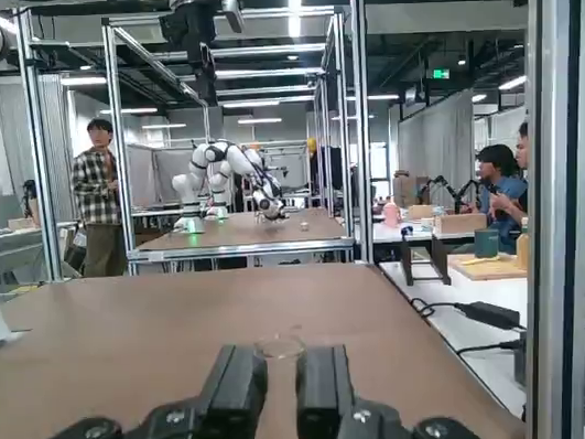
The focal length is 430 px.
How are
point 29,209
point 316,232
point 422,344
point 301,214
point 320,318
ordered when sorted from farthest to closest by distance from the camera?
point 29,209
point 301,214
point 316,232
point 320,318
point 422,344

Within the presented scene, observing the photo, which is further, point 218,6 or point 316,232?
point 316,232

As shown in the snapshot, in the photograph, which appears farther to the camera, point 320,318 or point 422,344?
point 320,318

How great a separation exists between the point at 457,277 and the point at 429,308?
33.3 centimetres

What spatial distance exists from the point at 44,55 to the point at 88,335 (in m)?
1.164

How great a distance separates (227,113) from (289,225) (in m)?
3.555

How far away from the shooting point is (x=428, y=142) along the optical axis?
6500 mm

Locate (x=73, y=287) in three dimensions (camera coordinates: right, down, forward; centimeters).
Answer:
(-77.4, 24.1, 152.5)

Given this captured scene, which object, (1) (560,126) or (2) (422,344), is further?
(2) (422,344)

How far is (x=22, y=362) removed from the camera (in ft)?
2.790

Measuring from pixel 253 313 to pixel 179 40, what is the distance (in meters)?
0.639

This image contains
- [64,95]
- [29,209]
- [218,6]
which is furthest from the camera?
[64,95]

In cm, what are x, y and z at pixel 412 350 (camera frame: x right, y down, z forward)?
(22.1, 24.0, 76.4)

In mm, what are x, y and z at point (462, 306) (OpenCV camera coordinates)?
(394, 201, 964)

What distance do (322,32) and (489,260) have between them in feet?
7.134

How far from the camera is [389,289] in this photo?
3.921ft

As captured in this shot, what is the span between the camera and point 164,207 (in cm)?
553.9

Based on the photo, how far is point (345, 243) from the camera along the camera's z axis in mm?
2264

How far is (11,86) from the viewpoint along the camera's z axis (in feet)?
18.063

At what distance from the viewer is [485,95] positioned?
638.5 cm

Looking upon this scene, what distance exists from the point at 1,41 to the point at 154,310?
713 millimetres

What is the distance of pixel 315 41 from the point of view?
3062 millimetres

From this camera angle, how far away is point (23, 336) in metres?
1.010
